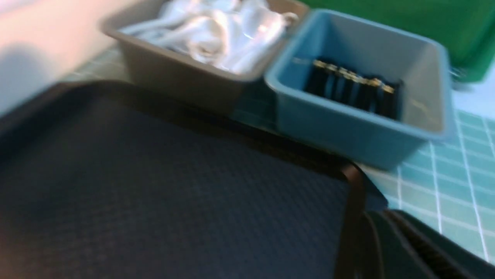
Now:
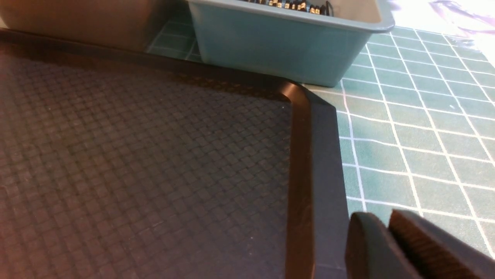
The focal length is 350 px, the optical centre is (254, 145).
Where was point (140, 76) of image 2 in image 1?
[224, 139]
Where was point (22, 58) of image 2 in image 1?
[137, 112]
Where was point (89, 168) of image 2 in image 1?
[178, 221]
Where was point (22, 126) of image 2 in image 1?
[133, 175]
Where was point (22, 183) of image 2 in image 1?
[129, 227]
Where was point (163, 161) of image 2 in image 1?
[234, 224]
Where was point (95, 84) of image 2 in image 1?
[189, 143]
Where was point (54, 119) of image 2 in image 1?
[157, 172]
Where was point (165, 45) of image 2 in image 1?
[247, 110]
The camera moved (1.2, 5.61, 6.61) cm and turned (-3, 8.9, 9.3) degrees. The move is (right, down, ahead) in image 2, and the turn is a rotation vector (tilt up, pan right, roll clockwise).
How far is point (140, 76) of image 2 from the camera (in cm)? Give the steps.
Match in image 1: (224, 139)
Lens distortion: small
With the camera's turn undone = (224, 139) rotated by (3, -8.9, -9.3) degrees = (166, 130)
Parallax in y = 130 − 76 = 54 px
Pixels from centre = 130 − 145 = -15 px
Depth = (focal length × move down − pixels from centre × move ahead) ÷ parallax = (350 × 5.61 − (-15) × 6.61) ÷ 54 = (1963.5 − (-99.15)) ÷ 54 = 2062.65 ÷ 54 = 38.2 cm
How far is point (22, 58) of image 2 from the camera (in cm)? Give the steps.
Match in image 1: (137, 112)
Lens distortion: small
With the camera's turn undone = (137, 112) rotated by (3, -8.9, -9.3) degrees = (66, 116)
Parallax in y = 116 − 58 = 58 px
Pixels from centre = 116 − 145 = -29 px
Depth = (focal length × move down − pixels from centre × move ahead) ÷ parallax = (350 × 5.61 − (-29) × 6.61) ÷ 58 = (1963.5 − (-191.69)) ÷ 58 = 2155.19 ÷ 58 = 37.2 cm
